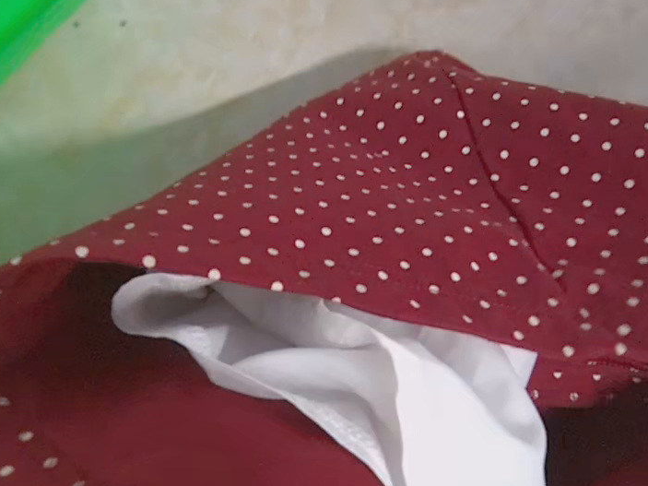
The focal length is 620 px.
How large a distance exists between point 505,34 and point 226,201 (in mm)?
282

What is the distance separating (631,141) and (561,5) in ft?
0.74

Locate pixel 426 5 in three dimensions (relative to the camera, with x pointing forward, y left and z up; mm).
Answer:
(412, -58, 130)

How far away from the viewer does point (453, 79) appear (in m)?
0.32

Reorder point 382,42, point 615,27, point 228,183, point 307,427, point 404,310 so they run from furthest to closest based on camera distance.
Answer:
point 615,27, point 382,42, point 228,183, point 404,310, point 307,427

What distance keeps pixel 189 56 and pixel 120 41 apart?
3.5 cm

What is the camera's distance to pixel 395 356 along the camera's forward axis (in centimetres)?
18.5

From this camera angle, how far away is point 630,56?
19.01 inches

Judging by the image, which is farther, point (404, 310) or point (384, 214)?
point (384, 214)

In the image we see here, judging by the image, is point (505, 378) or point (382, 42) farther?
point (382, 42)

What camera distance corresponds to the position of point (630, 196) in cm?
25.9

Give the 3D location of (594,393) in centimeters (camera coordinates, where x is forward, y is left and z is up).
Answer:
(27.2, -11.1, -6.1)

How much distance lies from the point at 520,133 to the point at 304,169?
99 mm

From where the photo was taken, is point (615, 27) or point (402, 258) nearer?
point (402, 258)

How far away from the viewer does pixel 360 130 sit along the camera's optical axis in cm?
30.0

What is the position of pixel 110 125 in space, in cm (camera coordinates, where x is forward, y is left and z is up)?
(29.4, 10.3, 5.1)

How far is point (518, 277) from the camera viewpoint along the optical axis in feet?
0.78

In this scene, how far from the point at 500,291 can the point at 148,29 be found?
0.21 meters

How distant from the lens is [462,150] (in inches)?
11.48

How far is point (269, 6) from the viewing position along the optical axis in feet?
1.18

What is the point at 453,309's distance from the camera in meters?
0.21

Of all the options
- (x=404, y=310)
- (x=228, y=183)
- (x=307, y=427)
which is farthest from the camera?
(x=228, y=183)

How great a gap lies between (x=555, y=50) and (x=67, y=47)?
31.0 centimetres
